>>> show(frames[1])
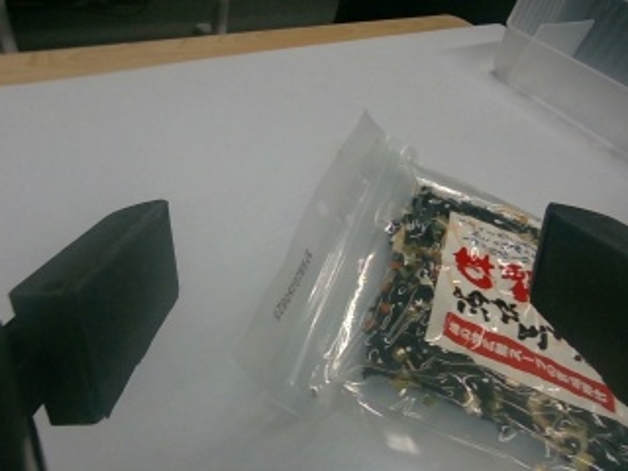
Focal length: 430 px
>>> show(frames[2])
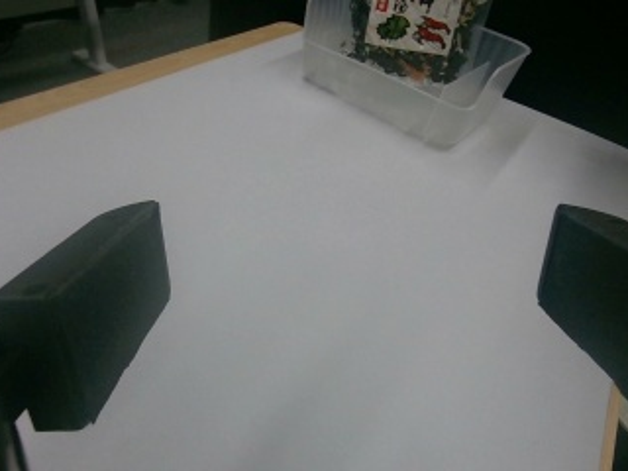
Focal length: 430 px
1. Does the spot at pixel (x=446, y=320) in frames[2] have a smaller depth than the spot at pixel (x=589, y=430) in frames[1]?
no
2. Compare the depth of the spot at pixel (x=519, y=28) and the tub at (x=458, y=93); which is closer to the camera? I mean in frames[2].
the tub at (x=458, y=93)
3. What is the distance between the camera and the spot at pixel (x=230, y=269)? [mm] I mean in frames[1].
203 mm
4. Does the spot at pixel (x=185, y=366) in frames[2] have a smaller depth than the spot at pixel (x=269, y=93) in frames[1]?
yes
